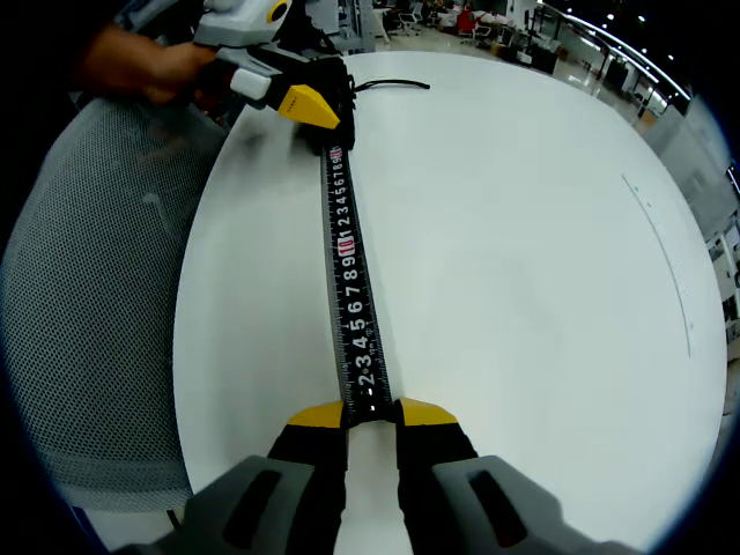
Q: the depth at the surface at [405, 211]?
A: From the lens, the surface at [405, 211] is about 7 inches away.
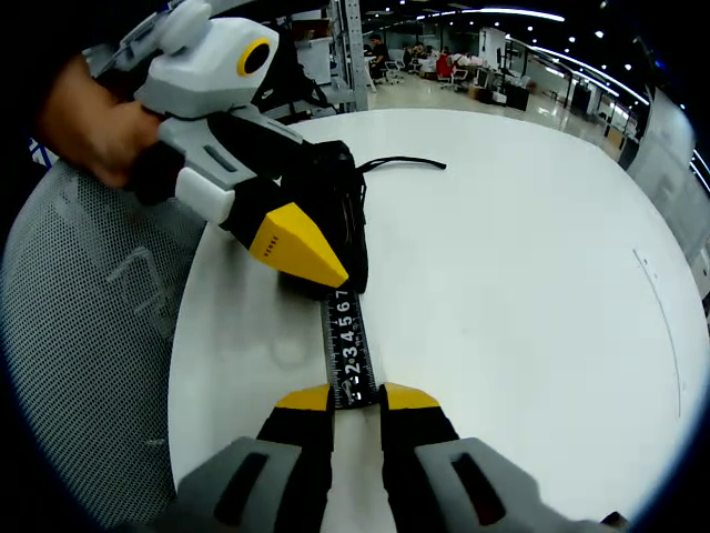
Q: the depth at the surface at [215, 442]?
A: From the lens, the surface at [215, 442] is about 4 inches away.
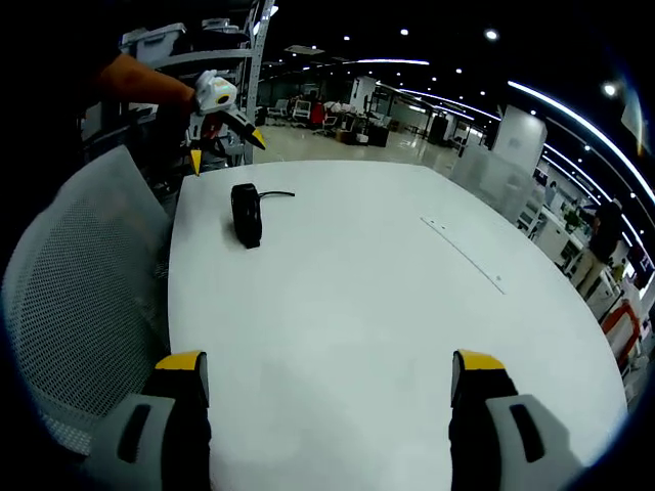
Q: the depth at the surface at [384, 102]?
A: From the lens, the surface at [384, 102] is about 204 inches away.
